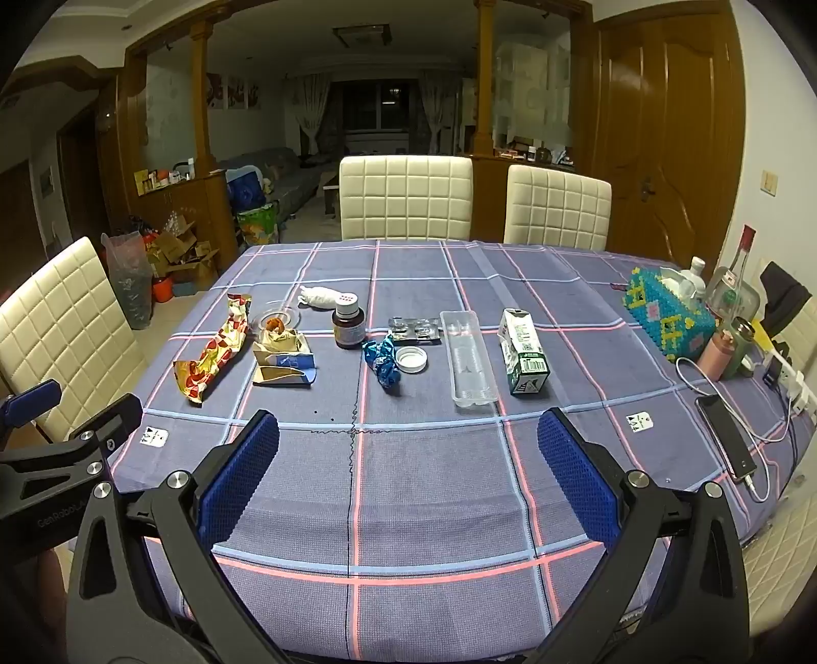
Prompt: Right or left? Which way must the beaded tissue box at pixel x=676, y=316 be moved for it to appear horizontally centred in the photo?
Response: left

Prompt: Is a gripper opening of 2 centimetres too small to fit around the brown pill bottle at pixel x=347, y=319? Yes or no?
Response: yes

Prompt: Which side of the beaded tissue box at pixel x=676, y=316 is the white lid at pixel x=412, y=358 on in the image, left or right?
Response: left

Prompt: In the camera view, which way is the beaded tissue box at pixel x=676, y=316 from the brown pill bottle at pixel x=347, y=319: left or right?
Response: right

